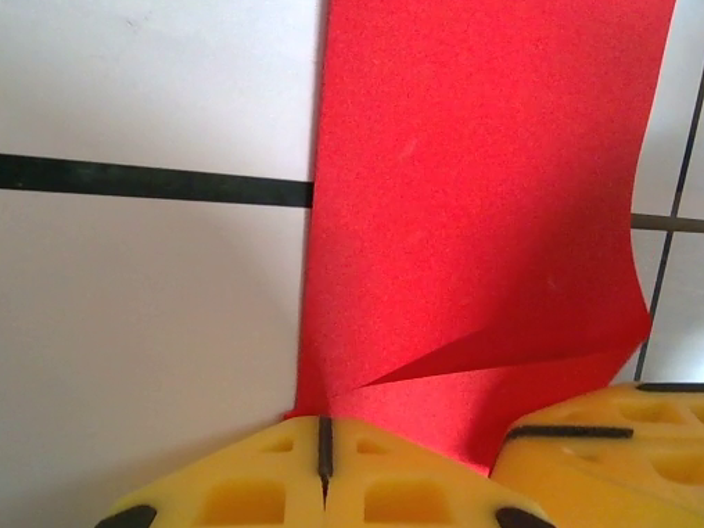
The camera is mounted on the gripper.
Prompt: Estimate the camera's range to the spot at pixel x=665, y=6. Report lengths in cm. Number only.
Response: 13.1

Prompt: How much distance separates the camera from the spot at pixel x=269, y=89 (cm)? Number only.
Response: 7.6

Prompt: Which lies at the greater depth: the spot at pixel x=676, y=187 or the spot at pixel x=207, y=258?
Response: spot at pixel x=676, y=187

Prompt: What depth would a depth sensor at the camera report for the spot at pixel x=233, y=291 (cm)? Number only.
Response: 8.0

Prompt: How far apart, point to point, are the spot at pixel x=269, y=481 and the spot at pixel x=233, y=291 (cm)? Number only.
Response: 2.6

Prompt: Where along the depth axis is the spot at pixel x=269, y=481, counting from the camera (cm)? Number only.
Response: 7.2

